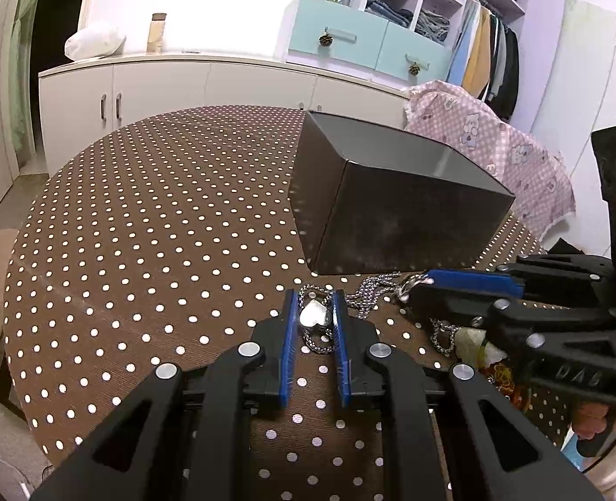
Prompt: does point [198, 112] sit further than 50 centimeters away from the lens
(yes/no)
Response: no

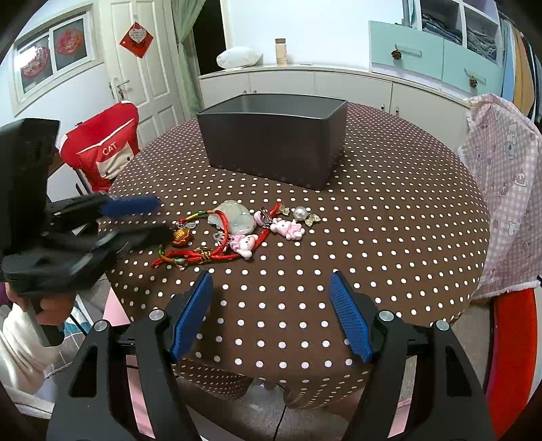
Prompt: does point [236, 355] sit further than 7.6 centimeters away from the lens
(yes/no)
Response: yes

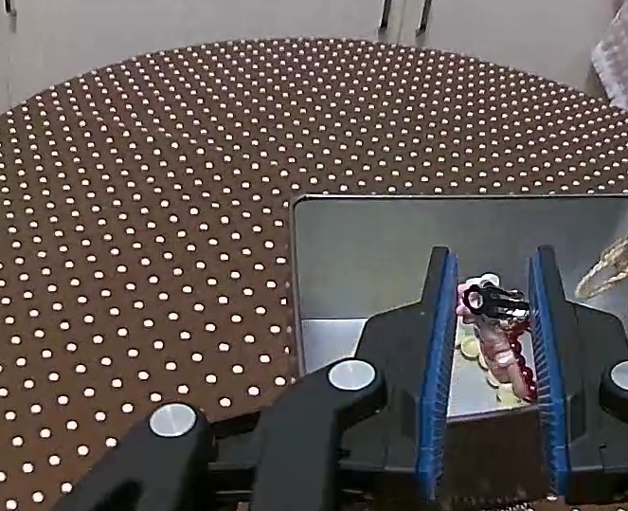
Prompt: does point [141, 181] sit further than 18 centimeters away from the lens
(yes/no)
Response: yes

